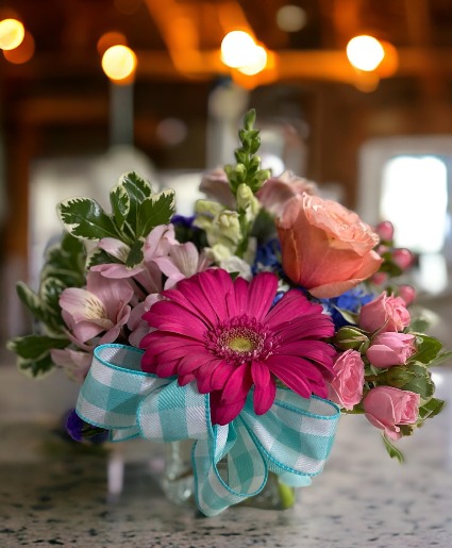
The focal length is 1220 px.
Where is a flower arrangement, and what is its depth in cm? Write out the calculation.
Pixel: (232, 325)
Opposite edges: (18, 286), (442, 360)
Span in the image = √((442 − 18)² + (360 − 286)²) = 430 px
True span ≈ 23.2 cm
Distance from the camera = focal length × true span ÷ span in the image = 1220 × 23.2 ÷ 430 = 65.8 cm
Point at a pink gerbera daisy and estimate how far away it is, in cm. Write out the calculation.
Pixel: (238, 342)
Opposite edges: (143, 316), (332, 354)
Span in the image = √((332 − 143)² + (354 − 316)²) = 193 px
True span ≈ 10.0 cm
Distance from the camera = focal length × true span ÷ span in the image = 1220 × 10.0 ÷ 193 = 63.2 cm
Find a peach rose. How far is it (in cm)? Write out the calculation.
Pixel: (325, 246)
Opposite edges: (285, 208), (362, 280)
Span in the image = √((362 − 285)² + (280 − 208)²) = 105 px
True span ≈ 5.7 cm
Distance from the camera = focal length × true span ÷ span in the image = 1220 × 5.7 ÷ 105 = 66.2 cm
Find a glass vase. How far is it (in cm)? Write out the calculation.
Pixel: (186, 483)
Opposite edges: (165, 468), (295, 501)
Span in the image = √((295 − 165)² + (501 − 468)²) = 134 px
True span ≈ 8.2 cm
Distance from the camera = focal length × true span ÷ span in the image = 1220 × 8.2 ÷ 134 = 74.7 cm
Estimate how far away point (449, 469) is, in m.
0.837
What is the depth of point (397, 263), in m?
0.776
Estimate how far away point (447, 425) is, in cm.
96.8
